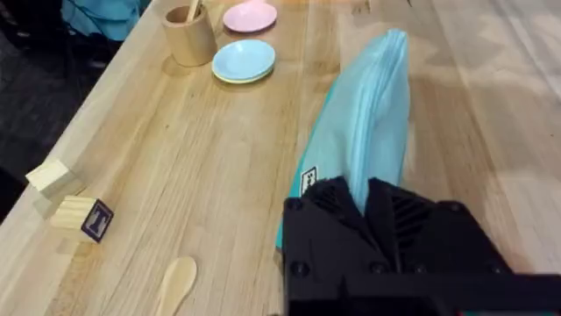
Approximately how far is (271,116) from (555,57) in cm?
34.2

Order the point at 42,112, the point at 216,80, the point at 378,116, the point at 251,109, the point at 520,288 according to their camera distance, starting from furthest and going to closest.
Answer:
the point at 42,112 > the point at 216,80 > the point at 251,109 > the point at 378,116 > the point at 520,288

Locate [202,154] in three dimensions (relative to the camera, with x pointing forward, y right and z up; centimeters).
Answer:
(32.9, -7.8, 0.7)

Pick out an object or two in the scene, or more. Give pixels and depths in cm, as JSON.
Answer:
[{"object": "bag", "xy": [372, 123], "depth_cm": 22.1}, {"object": "wooden spoon", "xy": [175, 281], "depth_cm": 24.8}]

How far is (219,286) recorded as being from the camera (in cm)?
24.6

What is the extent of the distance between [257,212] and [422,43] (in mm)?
313

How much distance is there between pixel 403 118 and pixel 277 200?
12.7 centimetres

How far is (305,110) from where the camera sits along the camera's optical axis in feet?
1.165

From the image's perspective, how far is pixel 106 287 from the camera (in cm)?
25.3

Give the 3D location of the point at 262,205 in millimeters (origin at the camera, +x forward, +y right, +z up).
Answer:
(286, -14, -40)

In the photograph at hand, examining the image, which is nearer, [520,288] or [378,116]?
[520,288]

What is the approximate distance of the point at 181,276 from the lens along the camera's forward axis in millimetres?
250

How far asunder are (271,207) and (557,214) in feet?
0.769

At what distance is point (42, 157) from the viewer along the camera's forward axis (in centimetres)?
152.5

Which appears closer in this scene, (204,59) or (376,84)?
(376,84)

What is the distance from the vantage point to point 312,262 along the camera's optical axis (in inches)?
4.33

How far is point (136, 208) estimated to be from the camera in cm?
29.5

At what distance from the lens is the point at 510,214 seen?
26.3 cm
